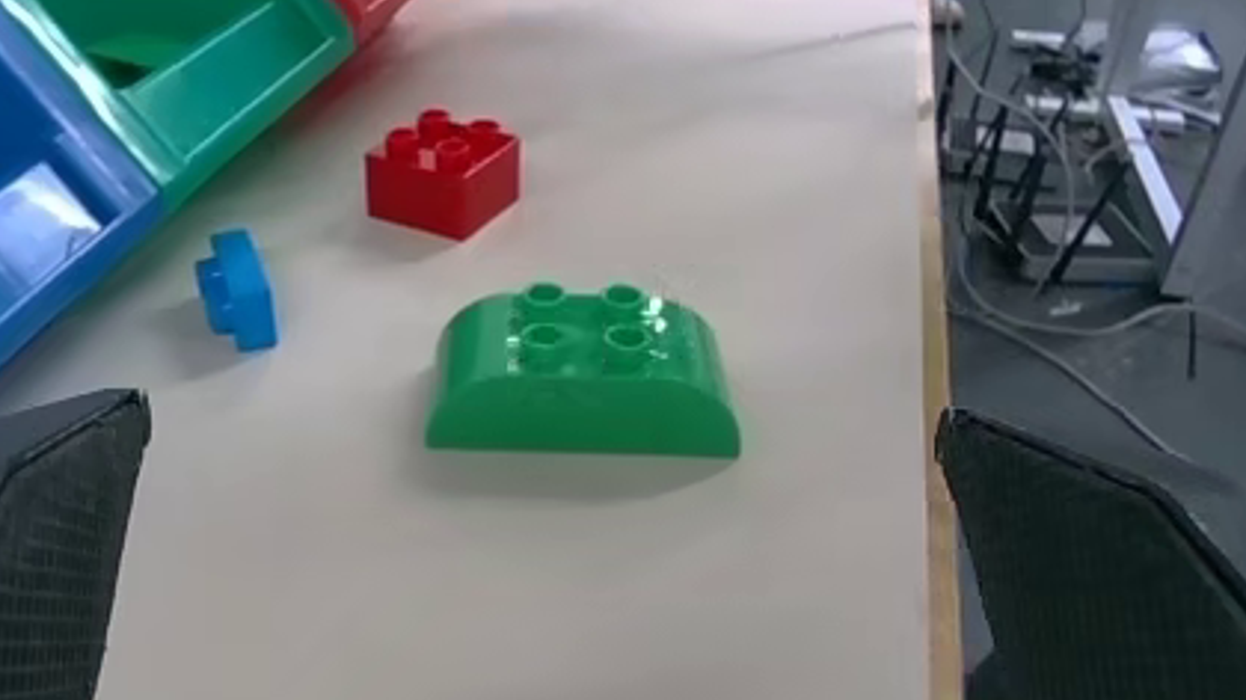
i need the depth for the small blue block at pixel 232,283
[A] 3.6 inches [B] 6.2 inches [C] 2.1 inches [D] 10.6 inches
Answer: D
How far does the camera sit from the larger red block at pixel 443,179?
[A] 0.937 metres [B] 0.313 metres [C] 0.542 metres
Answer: B
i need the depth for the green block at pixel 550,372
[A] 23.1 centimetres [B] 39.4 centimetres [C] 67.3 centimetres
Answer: A
